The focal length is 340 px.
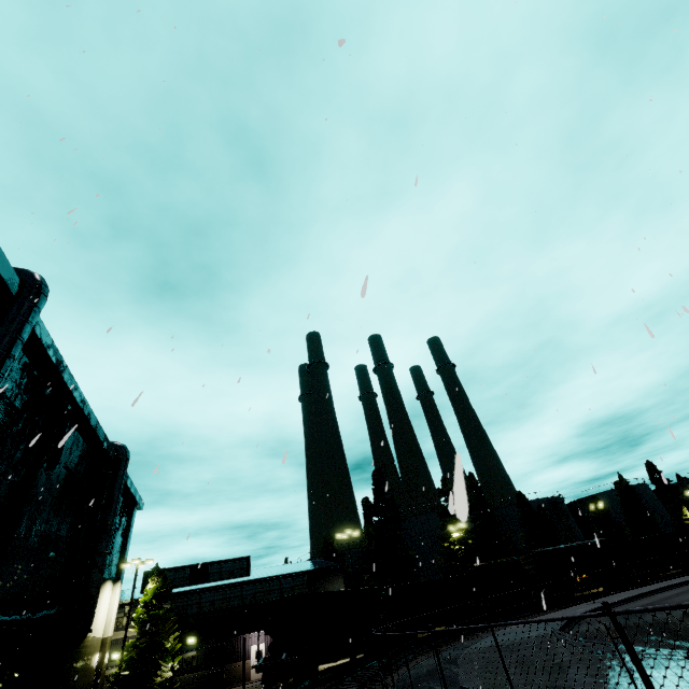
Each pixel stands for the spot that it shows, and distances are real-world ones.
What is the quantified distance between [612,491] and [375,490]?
50.3 metres

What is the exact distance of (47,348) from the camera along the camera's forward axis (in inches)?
658

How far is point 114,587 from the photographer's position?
30016 millimetres

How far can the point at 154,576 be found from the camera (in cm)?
3094

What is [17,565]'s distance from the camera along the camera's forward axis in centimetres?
1655

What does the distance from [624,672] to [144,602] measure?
3431cm

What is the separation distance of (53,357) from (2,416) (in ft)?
10.5

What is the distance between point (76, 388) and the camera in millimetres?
19875

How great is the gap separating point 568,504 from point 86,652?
79588 millimetres

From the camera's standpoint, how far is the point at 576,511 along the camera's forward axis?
68.9 meters

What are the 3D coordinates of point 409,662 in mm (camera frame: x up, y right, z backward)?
(-19262, 3944, -20859)

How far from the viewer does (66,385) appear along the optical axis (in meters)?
18.8

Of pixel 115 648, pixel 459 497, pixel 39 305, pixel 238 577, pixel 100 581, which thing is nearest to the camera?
pixel 459 497

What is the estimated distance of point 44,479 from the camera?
17.7 metres

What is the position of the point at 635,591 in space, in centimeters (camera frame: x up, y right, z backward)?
(-2358, 2779, -3288)

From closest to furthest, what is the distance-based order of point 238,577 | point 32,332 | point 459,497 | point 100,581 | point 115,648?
point 459,497, point 32,332, point 100,581, point 115,648, point 238,577

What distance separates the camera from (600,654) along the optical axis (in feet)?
39.9

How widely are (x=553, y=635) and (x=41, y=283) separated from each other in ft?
99.6

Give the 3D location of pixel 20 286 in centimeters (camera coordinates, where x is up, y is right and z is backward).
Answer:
(236, -1323, -1409)

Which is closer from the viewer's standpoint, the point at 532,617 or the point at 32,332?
the point at 32,332

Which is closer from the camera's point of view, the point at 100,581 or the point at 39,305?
the point at 39,305

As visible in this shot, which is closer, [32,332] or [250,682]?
[32,332]

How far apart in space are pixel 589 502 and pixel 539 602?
1655 inches
